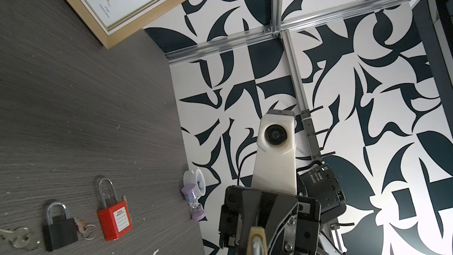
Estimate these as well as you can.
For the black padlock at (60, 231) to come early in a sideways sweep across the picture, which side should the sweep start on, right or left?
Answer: left
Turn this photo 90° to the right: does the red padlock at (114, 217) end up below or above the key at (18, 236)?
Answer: below
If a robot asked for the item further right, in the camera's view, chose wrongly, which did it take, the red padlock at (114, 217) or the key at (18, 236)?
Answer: the key
